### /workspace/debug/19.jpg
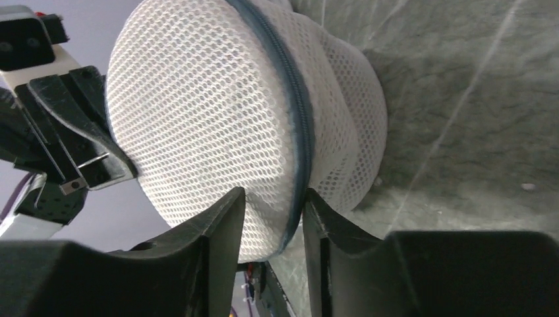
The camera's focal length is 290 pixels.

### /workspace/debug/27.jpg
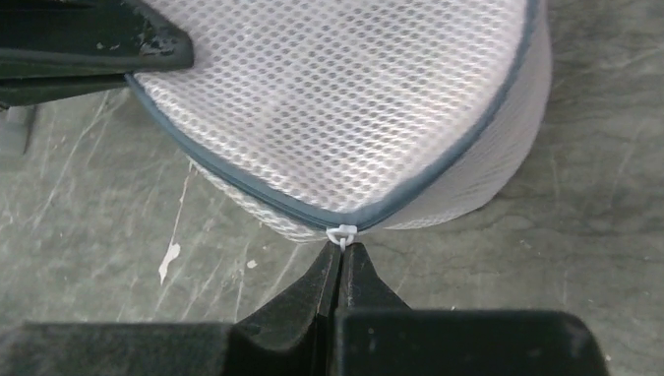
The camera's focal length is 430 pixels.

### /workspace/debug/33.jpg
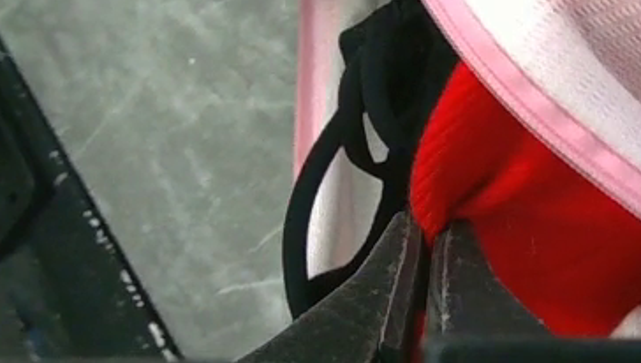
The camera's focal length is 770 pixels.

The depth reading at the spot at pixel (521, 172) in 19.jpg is 12.3 cm.
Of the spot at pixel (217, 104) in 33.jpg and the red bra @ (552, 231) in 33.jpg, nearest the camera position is the red bra @ (552, 231) in 33.jpg.
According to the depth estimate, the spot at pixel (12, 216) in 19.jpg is 33.6 cm from the camera.
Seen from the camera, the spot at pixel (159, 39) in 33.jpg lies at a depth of 35.2 cm.
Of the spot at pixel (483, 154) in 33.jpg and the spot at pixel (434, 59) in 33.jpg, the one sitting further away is the spot at pixel (434, 59) in 33.jpg.
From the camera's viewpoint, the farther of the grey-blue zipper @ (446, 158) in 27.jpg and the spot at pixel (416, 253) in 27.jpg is the spot at pixel (416, 253) in 27.jpg.
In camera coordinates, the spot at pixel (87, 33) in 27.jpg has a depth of 15.6 cm.
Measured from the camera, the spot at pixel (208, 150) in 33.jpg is 32.9 cm away.
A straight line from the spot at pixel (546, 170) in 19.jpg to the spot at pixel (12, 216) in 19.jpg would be 48.7 cm long.
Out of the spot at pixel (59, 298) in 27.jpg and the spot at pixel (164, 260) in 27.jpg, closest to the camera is the spot at pixel (164, 260) in 27.jpg.
